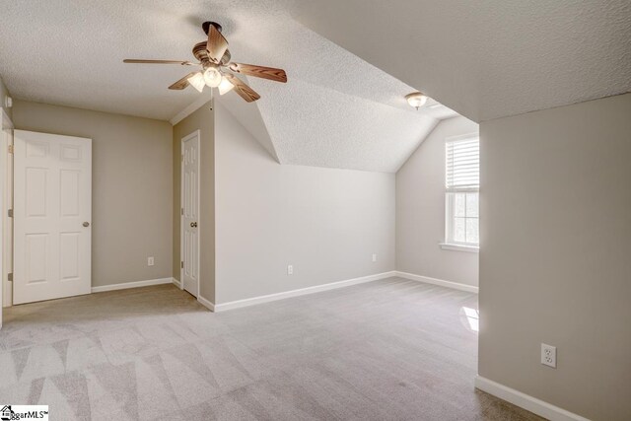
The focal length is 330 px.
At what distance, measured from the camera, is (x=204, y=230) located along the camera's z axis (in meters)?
4.03

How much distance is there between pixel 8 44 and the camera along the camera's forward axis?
2658 mm

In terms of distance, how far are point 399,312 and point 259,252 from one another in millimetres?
1793

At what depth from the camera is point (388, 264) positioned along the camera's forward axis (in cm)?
558

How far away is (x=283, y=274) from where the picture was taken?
4.32 metres

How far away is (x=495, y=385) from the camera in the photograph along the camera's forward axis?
6.90ft

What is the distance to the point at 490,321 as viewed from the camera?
7.03ft

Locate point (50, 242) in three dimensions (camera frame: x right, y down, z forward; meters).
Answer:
(-3.36, 0.40, 4.21)

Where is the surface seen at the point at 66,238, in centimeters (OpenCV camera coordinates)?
(-324, 36, 432)

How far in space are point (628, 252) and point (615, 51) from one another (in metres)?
0.94

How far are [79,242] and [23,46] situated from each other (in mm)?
2568

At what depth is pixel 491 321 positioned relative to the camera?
84.2 inches

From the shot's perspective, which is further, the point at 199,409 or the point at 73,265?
the point at 73,265

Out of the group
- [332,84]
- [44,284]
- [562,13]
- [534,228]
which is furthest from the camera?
[44,284]

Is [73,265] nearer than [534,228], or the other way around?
[534,228]

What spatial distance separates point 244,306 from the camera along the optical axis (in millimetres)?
3924

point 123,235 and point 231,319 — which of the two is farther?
point 123,235

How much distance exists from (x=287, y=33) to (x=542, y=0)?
5.21 ft

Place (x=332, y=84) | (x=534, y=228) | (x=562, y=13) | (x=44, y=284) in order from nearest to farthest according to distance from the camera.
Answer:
(x=562, y=13) → (x=534, y=228) → (x=332, y=84) → (x=44, y=284)

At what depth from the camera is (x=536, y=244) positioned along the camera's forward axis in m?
1.92

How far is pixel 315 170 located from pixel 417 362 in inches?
111

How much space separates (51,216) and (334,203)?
3.70m

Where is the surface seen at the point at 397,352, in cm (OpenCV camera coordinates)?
(68, 117, 273)
